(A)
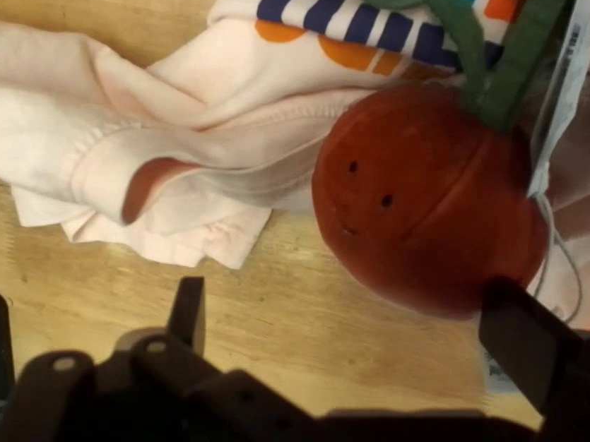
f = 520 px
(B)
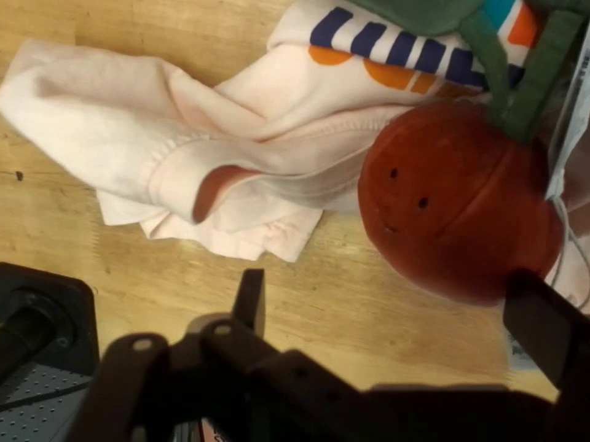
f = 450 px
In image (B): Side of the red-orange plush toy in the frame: right.
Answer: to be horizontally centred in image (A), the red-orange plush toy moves left.
